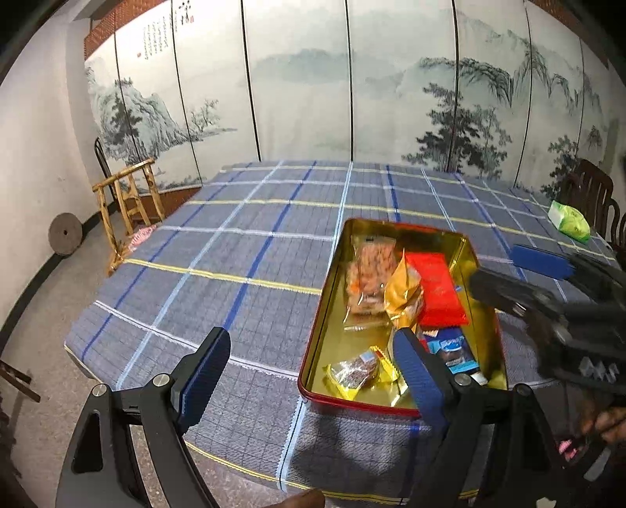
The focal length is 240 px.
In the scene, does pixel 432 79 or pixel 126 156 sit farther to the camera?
pixel 126 156

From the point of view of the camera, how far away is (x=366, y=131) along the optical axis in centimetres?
100.5

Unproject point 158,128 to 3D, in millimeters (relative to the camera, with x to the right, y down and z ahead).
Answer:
(-1006, -904, 1155)

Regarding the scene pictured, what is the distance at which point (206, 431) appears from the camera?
165 mm

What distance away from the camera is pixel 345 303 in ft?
0.886

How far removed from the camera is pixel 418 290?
0.637 feet

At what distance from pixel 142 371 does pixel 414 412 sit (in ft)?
0.904

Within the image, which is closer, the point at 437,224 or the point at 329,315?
the point at 329,315

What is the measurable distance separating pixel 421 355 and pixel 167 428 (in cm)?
9.5

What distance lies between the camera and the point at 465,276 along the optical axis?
0.890 feet

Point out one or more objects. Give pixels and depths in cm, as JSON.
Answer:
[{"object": "red packet", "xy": [436, 285], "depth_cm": 23.2}]

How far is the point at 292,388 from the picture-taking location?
0.661 feet

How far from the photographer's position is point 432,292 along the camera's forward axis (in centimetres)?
22.6

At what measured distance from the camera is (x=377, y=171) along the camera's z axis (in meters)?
0.590

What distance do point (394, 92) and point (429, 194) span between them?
28.48 inches

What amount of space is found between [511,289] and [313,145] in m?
1.200

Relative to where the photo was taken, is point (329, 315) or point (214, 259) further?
point (214, 259)

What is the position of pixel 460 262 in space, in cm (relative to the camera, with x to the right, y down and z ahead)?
(20.8, -0.5, 29.1)
